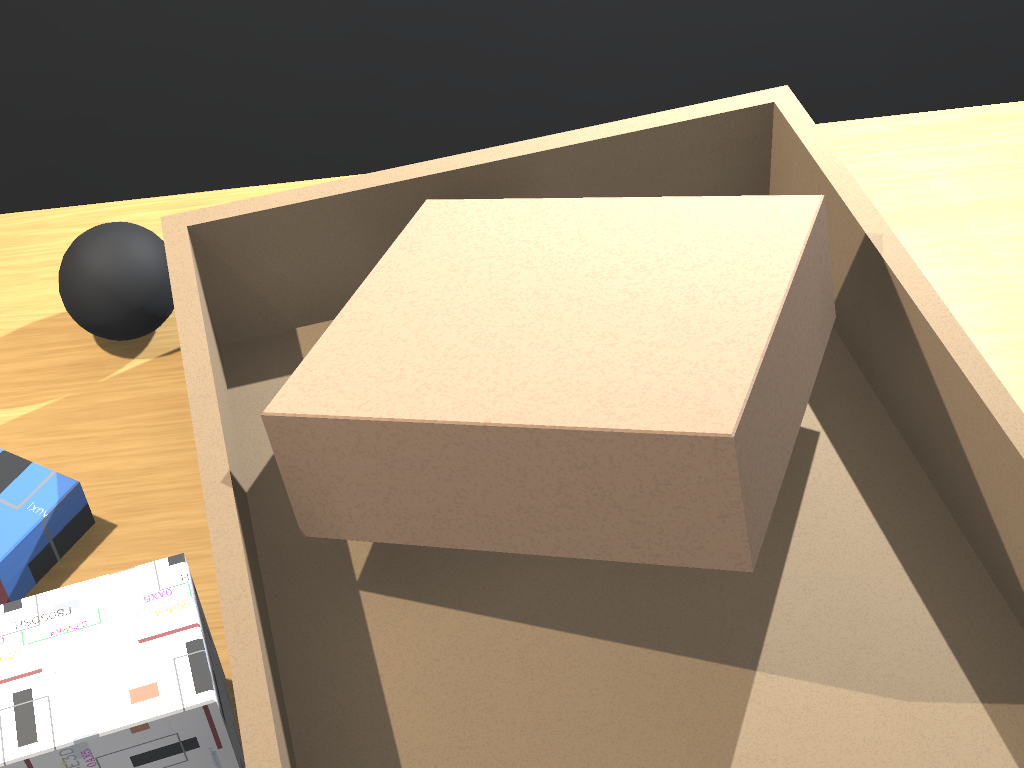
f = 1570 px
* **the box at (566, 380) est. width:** 0.199 m
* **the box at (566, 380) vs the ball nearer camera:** The box
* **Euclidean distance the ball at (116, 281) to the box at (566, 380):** 0.260 m
